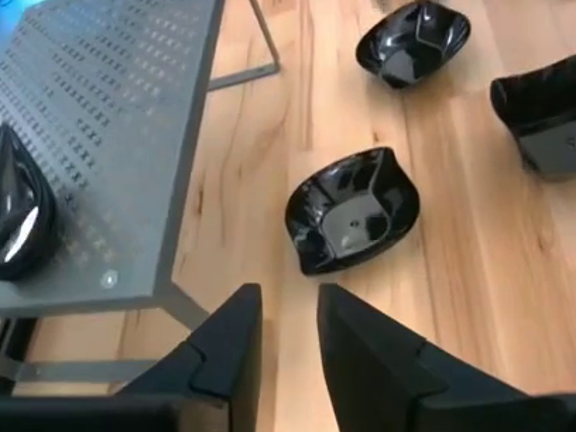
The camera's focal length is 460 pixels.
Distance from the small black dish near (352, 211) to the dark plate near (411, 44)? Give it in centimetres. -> 16.5
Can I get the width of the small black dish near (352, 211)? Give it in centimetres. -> 8.8
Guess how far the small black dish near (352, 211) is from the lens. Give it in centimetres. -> 32.2
